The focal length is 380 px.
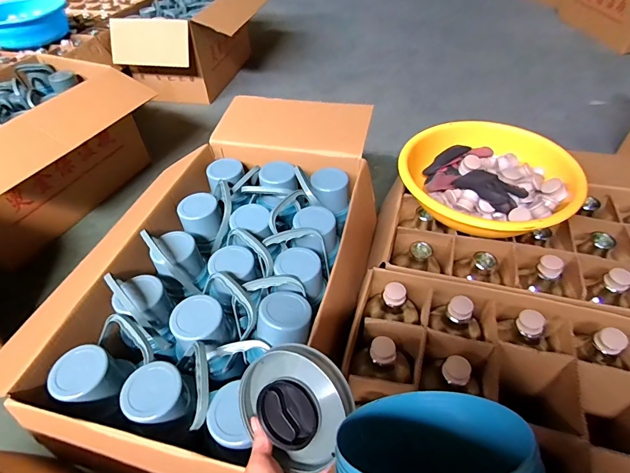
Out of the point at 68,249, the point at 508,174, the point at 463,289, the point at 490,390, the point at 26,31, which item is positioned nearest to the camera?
the point at 490,390

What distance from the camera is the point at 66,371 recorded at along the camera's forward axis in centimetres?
58.1

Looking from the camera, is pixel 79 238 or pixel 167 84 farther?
pixel 167 84

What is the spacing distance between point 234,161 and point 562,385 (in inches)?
31.86

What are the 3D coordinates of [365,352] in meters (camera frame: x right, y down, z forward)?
(0.091, 0.209, 0.686)

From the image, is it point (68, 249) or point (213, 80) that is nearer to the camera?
point (68, 249)

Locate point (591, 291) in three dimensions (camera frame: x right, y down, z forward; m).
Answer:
(0.525, 0.105, 0.727)

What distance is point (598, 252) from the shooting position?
786mm

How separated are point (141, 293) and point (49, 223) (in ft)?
2.752

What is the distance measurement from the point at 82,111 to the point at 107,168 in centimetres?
23.6

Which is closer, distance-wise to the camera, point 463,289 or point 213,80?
point 463,289

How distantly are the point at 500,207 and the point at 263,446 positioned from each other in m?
0.626

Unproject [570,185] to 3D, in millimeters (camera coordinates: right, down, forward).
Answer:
(539, -108, 807)

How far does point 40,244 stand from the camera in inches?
49.81

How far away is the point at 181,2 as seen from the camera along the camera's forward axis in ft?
6.358

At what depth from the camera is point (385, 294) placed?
0.705m

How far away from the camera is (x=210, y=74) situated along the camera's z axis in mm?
1936

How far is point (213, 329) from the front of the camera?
0.644 metres

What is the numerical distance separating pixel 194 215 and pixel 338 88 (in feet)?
4.822

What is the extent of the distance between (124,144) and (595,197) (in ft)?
5.043

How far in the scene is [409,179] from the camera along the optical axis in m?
0.797

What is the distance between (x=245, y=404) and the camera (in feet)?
1.431

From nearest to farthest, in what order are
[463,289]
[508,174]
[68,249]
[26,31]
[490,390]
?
[490,390], [463,289], [508,174], [68,249], [26,31]
